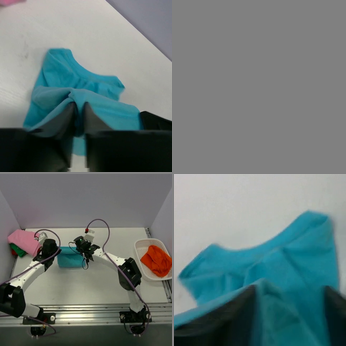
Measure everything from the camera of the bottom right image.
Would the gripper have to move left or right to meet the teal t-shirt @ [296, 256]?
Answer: Right
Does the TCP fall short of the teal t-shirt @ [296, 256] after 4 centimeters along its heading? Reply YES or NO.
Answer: YES
